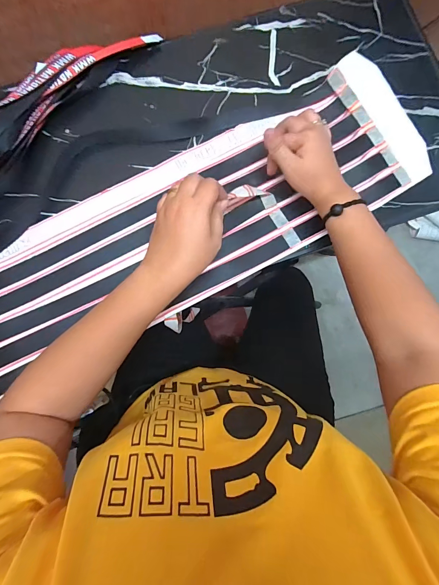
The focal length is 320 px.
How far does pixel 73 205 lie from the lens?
18.22 inches

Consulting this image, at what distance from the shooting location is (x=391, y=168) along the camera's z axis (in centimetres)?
45.9

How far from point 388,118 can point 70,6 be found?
0.542m

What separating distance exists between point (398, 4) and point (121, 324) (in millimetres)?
667

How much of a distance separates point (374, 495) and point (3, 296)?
1.575 ft

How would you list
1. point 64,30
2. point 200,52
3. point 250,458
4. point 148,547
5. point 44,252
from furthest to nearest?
point 64,30 > point 200,52 > point 44,252 > point 250,458 > point 148,547

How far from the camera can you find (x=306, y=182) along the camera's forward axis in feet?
1.305

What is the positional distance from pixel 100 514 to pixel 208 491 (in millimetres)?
76

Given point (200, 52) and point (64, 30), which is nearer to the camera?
point (200, 52)

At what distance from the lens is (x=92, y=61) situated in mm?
476

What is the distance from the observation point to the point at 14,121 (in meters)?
0.459

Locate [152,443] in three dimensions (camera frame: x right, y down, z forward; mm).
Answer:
(-55, 124, 259)

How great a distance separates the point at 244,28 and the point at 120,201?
1.143 ft

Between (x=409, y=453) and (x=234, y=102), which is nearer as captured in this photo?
(x=409, y=453)

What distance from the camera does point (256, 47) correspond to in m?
0.507

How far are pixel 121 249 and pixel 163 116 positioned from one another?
0.720 feet

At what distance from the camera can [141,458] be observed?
24.8cm

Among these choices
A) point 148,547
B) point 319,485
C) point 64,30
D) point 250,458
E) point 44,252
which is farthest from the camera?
point 64,30

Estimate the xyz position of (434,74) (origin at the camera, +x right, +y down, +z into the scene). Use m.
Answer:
(0.342, -0.345, 0.507)

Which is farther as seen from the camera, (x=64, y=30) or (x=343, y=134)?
(x=64, y=30)

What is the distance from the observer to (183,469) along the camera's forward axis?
0.248m

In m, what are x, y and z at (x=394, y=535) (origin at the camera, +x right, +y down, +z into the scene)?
(0.108, 0.150, 0.195)

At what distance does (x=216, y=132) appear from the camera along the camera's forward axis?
1.613 feet
